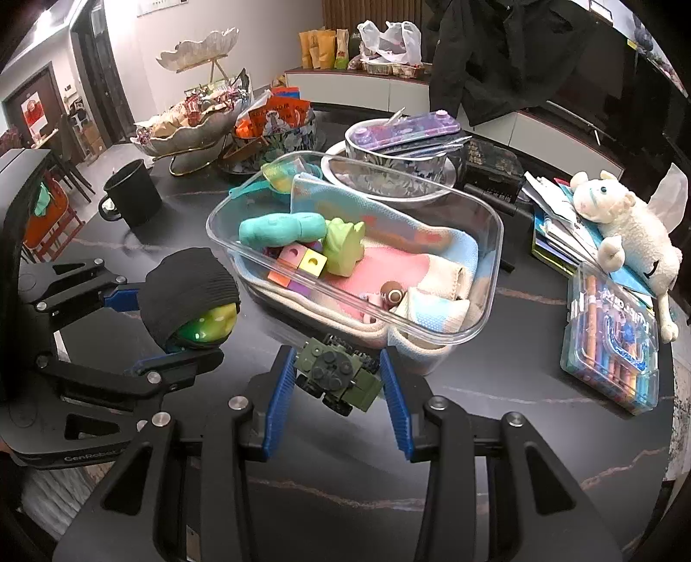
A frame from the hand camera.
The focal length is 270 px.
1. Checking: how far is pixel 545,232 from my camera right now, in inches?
10.1 inches
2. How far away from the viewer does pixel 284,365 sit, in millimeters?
101 millimeters
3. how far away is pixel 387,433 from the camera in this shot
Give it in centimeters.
18.1 centimeters
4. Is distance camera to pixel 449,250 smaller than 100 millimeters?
no
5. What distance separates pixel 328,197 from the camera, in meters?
0.268 meters
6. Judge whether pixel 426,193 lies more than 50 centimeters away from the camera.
no
